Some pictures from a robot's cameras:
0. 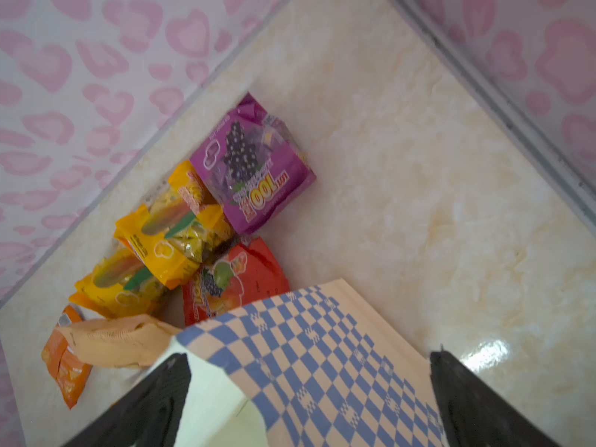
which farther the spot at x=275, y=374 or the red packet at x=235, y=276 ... the red packet at x=235, y=276
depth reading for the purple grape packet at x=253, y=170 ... 34.4 centimetres
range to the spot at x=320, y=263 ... 37.3 centimetres
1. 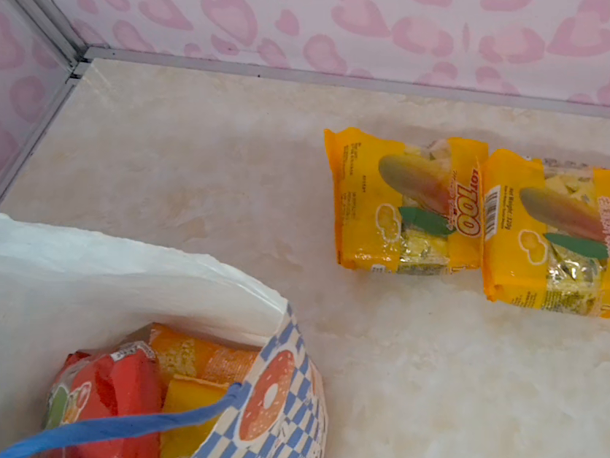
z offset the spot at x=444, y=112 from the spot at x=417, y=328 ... 11.7 centimetres
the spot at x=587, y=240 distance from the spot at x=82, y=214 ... 57.7 centimetres
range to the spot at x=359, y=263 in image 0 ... 35.2 centimetres
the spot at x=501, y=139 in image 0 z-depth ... 29.7 centimetres
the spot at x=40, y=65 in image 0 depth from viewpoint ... 36.0 centimetres
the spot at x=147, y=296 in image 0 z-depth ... 42.8 centimetres
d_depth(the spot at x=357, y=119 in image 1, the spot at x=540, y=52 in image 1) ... 9.1 centimetres
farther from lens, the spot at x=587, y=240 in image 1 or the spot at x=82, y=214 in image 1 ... the spot at x=82, y=214 in image 1
